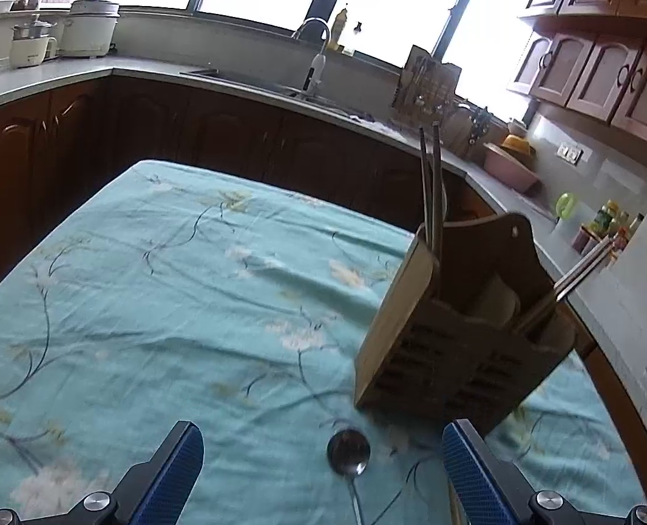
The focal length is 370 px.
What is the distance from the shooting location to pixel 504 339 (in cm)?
27.9

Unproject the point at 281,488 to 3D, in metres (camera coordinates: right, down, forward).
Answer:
(-0.031, 0.161, 0.234)

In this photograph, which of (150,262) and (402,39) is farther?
(402,39)

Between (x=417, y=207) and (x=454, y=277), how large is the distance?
4.449 feet

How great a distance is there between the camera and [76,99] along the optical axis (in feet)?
3.69

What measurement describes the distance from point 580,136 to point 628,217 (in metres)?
0.62

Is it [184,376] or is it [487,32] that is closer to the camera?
[184,376]

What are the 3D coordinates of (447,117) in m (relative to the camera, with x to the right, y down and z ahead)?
(0.673, -0.825, 1.892)

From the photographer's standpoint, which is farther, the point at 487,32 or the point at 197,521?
the point at 487,32

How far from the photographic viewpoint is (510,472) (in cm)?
7.9

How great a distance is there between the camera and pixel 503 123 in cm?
195.1

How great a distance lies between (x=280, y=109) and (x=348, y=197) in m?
0.48

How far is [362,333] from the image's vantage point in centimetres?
41.9

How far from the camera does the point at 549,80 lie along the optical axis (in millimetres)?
1521

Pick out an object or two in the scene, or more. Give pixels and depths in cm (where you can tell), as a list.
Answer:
- grey counter (14, 93)
- sink faucet (316, 71): 174.8 cm

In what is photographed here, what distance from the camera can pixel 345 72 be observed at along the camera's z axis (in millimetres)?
1885

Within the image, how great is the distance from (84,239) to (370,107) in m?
1.89

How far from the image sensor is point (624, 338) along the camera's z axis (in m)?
0.65
